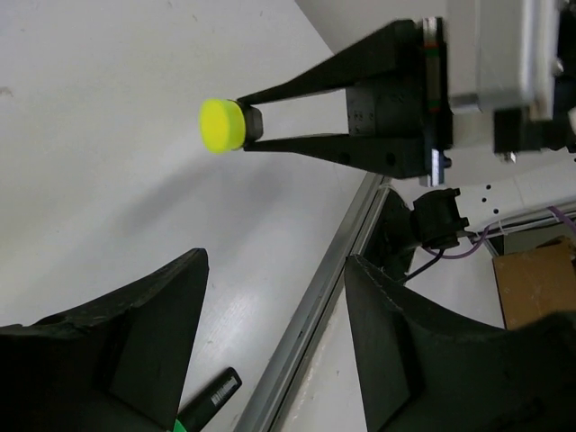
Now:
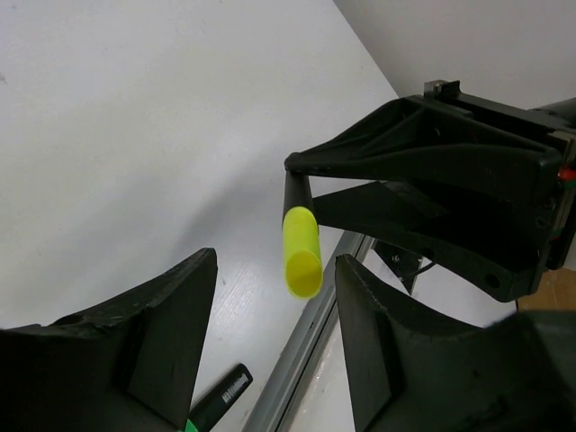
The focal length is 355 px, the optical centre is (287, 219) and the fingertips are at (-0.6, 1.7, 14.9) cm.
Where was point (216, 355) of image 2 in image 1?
[205, 357]
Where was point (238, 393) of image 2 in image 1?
[227, 396]
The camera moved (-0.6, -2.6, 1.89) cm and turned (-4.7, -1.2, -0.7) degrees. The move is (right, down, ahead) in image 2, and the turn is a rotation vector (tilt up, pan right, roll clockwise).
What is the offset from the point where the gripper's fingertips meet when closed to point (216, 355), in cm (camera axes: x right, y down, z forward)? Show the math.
Same point in image 1: (205, 357)
Lens distortion: small
With the camera's turn undone = (205, 357) rotated by (4.7, 1.2, 0.7) degrees = (213, 323)
Shift in y = 323 - 355 = -32 px
Pixels from centre = 323 - 219 = 104 px
Depth = (focal length * move down - pixels from centre * move ahead) / shift = (355 * (-2.6) - 104 * 1.89) / (-32) = (-923 - 196.56) / (-32) = -1119.56 / (-32) = 35.0 cm
Right of the camera = (x - centre x) * depth / focal length = (216 - 287) * 35.0 / 355 = -7.0 cm
Down from the camera = (y - centre y) * depth / focal length = (355 - 219) * 35.0 / 355 = 13.4 cm
From the fingertips = (right, down, depth) - fingertips = (-7.0, 13.4, 35.0) - (-0.6, 1.7, 14.9) = (-6.4, 11.7, 20.1) cm
Would closing now pinch that exact spot? no
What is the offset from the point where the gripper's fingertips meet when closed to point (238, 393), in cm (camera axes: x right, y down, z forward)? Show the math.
Same point in image 1: (227, 396)
Lens distortion: small
With the camera's turn undone = (227, 396) rotated by (4.7, 1.2, 0.7) degrees = (235, 360)
Shift in y = 360 - 393 = -33 px
Pixels from centre = 360 - 219 = 141 px
Depth = (focal length * move down - pixels from centre * move ahead) / shift = (355 * (-2.6) - 141 * 1.89) / (-33) = (-923 - 266.49) / (-33) = -1189.49 / (-33) = 36.0 cm
Right of the camera ~ -5.1 cm
Down from the camera ~ 17.9 cm
From the fingertips = (right, down, depth) - fingertips = (-5.1, 17.9, 36.0) - (-0.6, 1.7, 14.9) = (-4.5, 16.2, 21.1) cm
Would closing now pinch that exact spot? no
